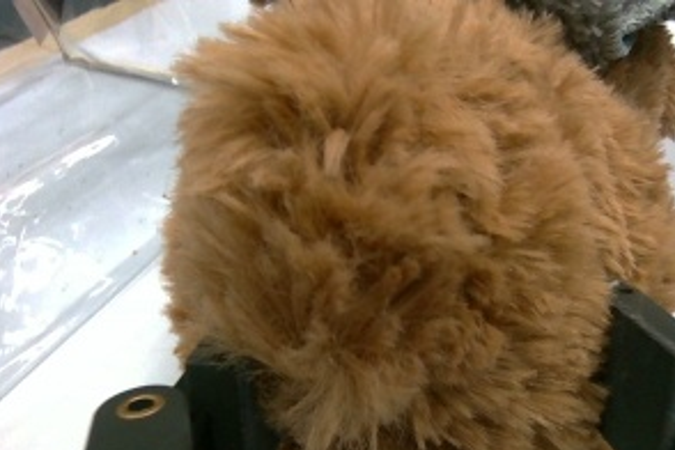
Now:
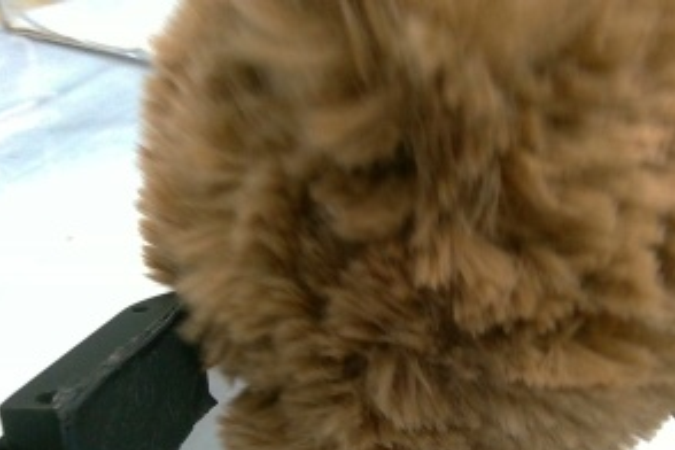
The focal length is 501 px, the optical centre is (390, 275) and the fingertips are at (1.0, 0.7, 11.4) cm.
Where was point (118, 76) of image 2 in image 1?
[164, 101]
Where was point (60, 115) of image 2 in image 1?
[118, 142]
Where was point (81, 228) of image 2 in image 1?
[143, 243]
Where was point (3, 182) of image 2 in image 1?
[78, 205]
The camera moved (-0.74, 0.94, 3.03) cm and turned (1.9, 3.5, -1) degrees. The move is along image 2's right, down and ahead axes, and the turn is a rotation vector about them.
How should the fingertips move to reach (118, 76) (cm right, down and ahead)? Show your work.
Same point in image 1: (164, 101)
Lens distortion: small
Corrected for the turn = (164, 101) rotated by (-1.9, -3.5, 1) degrees = (132, 110)
Shift in y = 110 − 76 = 34 px
Pixels from centre = 110 − 275 = -165 px
Depth = (focal length × move down − pixels from centre × move ahead) / shift = (501 × 0.94 − (-165) × 3.03) / 34 = (470.94 − (-499.95)) / 34 = 970.89 / 34 = 28.6 cm
Right of the camera ≈ -15.7 cm
Down from the camera ≈ -11.5 cm
From the fingertips = (right, down, depth) − fingertips = (-15.7, -11.5, 28.6) − (1.0, 0.7, 11.4) = (-16.7, -12.2, 17.2) cm
Would closing now pinch that exact spot? no
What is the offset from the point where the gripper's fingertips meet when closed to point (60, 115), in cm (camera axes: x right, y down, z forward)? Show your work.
Same point in image 1: (118, 142)
Lens distortion: small
Corrected for the turn = (118, 142) rotated by (-1.9, -3.5, 1) degrees = (82, 150)
Shift in y = 150 − 115 = 35 px
Pixels from centre = 150 − 275 = -125 px
Depth = (focal length × move down − pixels from centre × move ahead) / shift = (501 × 0.94 − (-125) × 3.03) / 35 = (470.94 − (-378.75)) / 35 = 849.69 / 35 = 24.3 cm
Right of the camera ≈ -16.2 cm
Down from the camera ≈ -7.9 cm
From the fingertips = (right, down, depth) − fingertips = (-16.2, -7.9, 24.3) − (1.0, 0.7, 11.4) = (-17.2, -8.6, 12.9) cm
Would closing now pinch that exact spot? no
